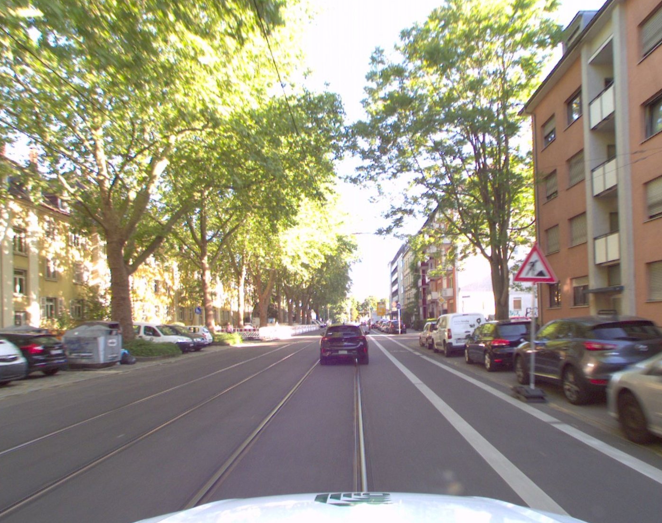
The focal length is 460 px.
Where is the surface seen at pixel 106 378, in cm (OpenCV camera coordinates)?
(-704, 367, 1437)

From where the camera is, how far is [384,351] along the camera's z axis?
21858mm

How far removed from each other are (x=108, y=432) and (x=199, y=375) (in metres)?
7.08

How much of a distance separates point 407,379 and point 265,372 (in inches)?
181

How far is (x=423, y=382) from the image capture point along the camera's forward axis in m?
10.8

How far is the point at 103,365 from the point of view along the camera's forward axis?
1684 cm

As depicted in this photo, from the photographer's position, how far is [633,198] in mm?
17388

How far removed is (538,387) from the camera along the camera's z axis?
31.1 ft

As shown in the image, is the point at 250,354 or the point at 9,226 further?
the point at 9,226

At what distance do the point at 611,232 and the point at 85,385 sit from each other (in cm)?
2059

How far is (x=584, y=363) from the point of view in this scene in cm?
762

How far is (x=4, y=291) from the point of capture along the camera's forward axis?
30383mm

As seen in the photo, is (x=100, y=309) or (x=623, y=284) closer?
(x=623, y=284)

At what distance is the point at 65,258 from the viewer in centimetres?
3745

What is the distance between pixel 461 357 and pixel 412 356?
2.09 metres

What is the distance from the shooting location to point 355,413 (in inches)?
287

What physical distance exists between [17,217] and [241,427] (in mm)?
32879

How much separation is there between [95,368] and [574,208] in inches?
860

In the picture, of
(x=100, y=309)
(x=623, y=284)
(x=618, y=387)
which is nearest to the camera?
(x=618, y=387)

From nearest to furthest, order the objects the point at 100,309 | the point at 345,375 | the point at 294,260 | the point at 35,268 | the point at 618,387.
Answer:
1. the point at 618,387
2. the point at 345,375
3. the point at 35,268
4. the point at 100,309
5. the point at 294,260

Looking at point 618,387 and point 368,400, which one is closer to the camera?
point 618,387

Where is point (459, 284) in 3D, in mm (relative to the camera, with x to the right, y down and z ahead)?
(13326, 2468, 46946)

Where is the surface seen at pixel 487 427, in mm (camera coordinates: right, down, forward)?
(2227, 2322, 6195)
